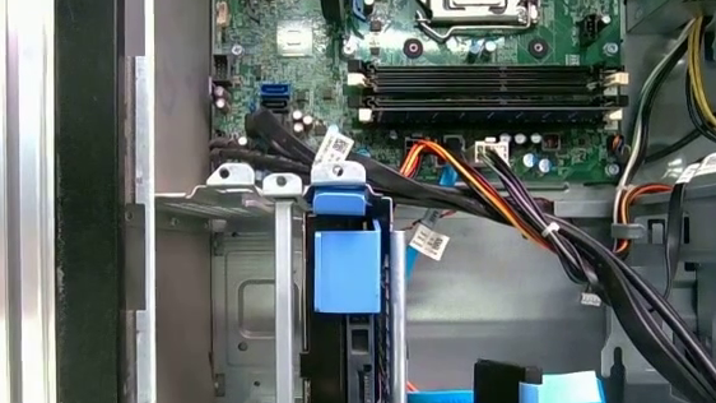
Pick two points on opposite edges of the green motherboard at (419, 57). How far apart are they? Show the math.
Real size ≈ 24.2 cm
Opposite edges: (214, 57), (619, 57)
Size in the image = 619 − 214 = 405 px
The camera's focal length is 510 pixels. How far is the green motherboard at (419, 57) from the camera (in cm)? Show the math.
Depth = focal length × real size ÷ size in the image = 510 × 24.2 ÷ 405 = 30.5 cm
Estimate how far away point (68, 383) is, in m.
0.144
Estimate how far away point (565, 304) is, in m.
0.320
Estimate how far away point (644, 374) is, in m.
0.256
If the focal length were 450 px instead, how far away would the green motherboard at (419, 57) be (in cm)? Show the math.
Depth = focal length × real size ÷ size in the image = 450 × 24.2 ÷ 405 = 26.9 cm
